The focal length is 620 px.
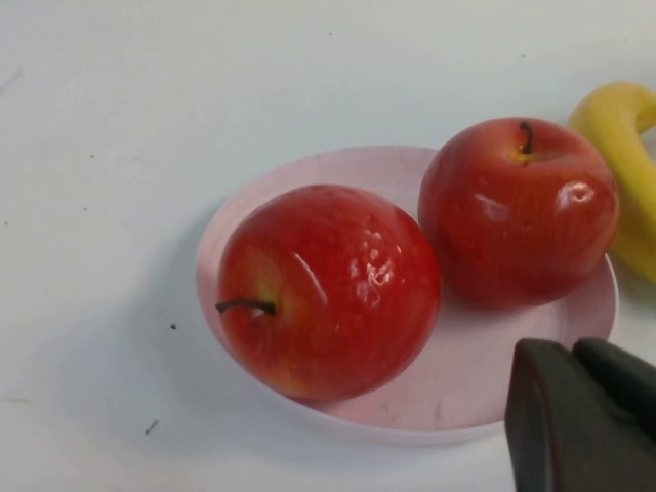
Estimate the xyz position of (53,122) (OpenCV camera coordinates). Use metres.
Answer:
(-0.175, -0.086, 0.405)

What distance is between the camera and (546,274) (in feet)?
0.787

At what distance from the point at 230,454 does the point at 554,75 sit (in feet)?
1.157

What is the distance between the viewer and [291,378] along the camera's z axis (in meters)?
0.211

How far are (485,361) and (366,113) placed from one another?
0.679 feet

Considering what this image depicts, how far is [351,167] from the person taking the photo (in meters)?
0.344

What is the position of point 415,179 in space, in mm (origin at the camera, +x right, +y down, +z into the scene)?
(51, -41, 344)

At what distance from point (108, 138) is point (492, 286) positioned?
0.261m

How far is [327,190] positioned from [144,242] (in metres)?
0.138

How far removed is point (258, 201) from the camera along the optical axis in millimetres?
322

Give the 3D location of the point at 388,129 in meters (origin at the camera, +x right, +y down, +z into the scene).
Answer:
(0.041, -0.080, 0.395)

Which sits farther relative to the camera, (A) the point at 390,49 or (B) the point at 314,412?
(A) the point at 390,49

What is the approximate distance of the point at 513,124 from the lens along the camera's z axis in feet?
0.856

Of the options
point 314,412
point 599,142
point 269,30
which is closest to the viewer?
point 314,412

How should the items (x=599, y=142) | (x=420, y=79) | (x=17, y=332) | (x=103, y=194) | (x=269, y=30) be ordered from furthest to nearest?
(x=269, y=30), (x=420, y=79), (x=103, y=194), (x=599, y=142), (x=17, y=332)

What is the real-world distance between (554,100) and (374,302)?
0.929ft

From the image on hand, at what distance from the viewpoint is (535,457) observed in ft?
0.239

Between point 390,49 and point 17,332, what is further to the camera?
point 390,49

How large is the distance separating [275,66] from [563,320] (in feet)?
0.940

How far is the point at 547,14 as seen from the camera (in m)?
0.519

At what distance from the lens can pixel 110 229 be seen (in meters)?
0.328

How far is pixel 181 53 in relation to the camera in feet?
1.558
